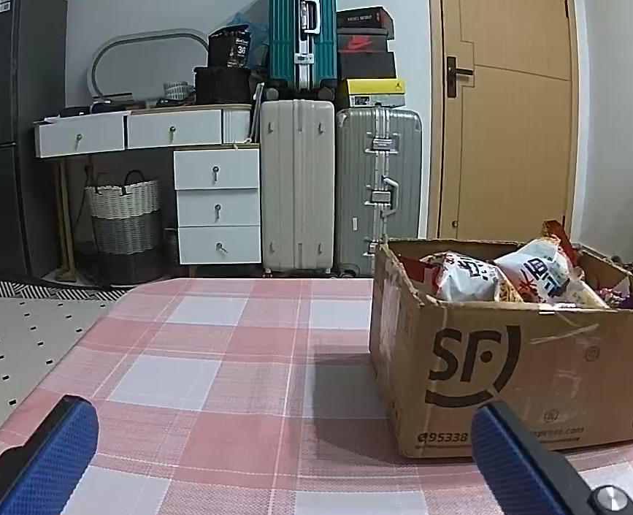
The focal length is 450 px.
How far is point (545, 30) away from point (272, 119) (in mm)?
1991

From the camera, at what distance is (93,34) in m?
2.175

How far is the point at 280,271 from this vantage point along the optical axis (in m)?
2.235

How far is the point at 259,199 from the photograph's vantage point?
2.128 m

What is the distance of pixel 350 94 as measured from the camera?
2.142 m

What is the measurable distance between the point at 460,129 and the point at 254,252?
4.838 ft

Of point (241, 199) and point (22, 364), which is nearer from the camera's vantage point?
point (22, 364)

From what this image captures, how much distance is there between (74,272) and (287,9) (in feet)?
5.715

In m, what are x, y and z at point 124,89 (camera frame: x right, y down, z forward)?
(-1.060, -0.954, 2.247)

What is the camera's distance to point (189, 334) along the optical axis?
1.638 ft

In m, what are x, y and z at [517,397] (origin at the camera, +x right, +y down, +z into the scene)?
(0.139, 0.094, 0.277)

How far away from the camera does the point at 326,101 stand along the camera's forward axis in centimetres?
208.1

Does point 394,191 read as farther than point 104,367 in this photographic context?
Yes

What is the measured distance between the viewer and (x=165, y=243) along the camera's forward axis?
2.275 meters

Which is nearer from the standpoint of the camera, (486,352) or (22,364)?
(486,352)

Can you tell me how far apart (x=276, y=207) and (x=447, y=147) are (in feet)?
3.924

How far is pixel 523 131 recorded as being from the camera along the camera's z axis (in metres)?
2.622

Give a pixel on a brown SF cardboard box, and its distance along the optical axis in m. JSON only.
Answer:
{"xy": [522, 366], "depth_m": 0.270}
